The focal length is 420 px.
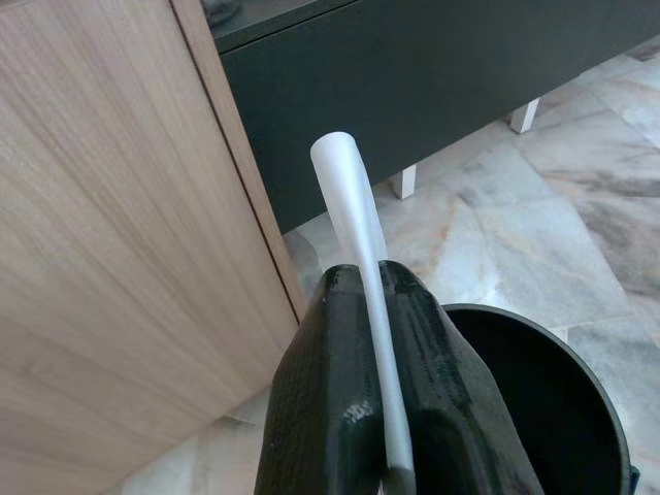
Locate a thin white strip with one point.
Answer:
(356, 259)

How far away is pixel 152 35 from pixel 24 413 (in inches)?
15.06

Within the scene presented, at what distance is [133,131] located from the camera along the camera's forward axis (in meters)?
0.279

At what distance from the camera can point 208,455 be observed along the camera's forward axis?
0.720 meters

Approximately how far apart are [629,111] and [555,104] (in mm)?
181

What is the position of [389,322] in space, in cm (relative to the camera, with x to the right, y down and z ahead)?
(1.0, 1.3, 6.9)

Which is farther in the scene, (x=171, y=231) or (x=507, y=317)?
(x=507, y=317)

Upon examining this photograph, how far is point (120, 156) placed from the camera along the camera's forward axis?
0.936 feet

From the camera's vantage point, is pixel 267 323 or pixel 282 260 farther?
pixel 267 323

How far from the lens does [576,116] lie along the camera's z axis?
1.094 metres

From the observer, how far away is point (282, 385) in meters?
0.064

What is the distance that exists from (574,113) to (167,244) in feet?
3.743

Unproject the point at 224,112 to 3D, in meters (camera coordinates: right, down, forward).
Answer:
(-0.078, -0.098, 0.305)

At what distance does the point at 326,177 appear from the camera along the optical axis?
10.5 cm

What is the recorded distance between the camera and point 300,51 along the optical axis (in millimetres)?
483

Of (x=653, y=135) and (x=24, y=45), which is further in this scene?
(x=653, y=135)

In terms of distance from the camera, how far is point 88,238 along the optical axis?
314mm

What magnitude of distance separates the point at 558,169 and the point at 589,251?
233 millimetres
